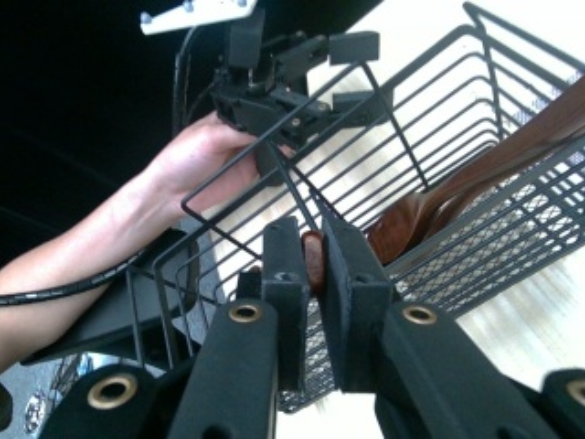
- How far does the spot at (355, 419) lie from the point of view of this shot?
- approx. 258 mm
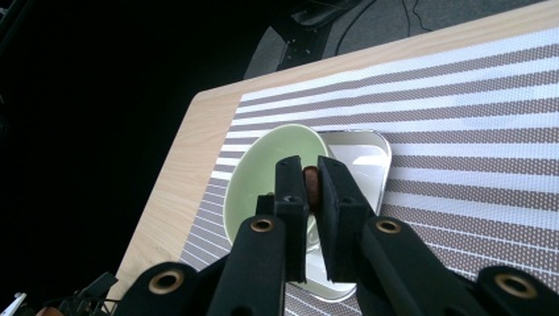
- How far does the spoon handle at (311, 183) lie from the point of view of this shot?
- approx. 104 mm
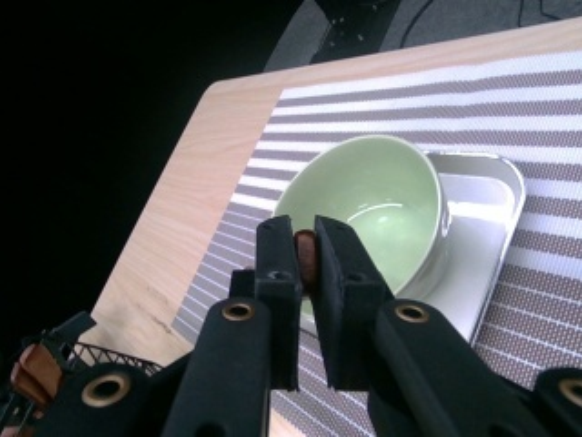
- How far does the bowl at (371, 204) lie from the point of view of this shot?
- approx. 295 mm
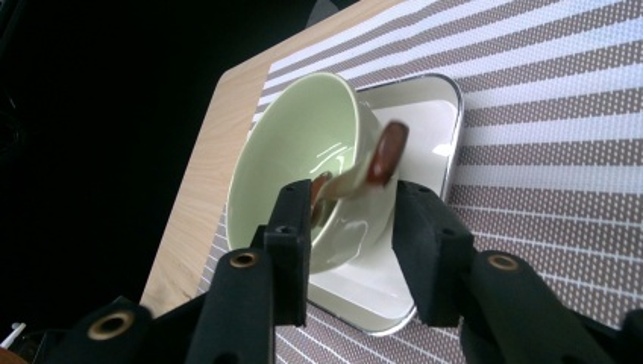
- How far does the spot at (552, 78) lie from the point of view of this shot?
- approx. 160 mm
